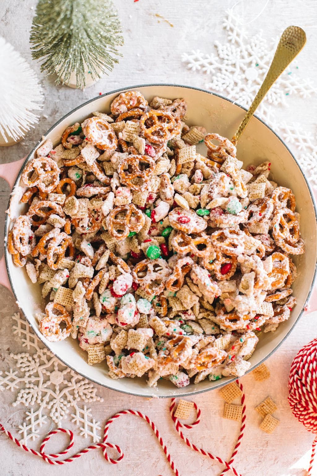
Query: What is the length of the mini pretzel at pixel x=193, y=245 at its widest or tallest, whichever is longer?
Result: My estimate is 3.9 cm.
Query: What is the Euclidean distance between the mini pretzel at pixel x=193, y=245 and the gold spoon at pixel x=275, y=70?
Result: Looks like 18.4 cm.
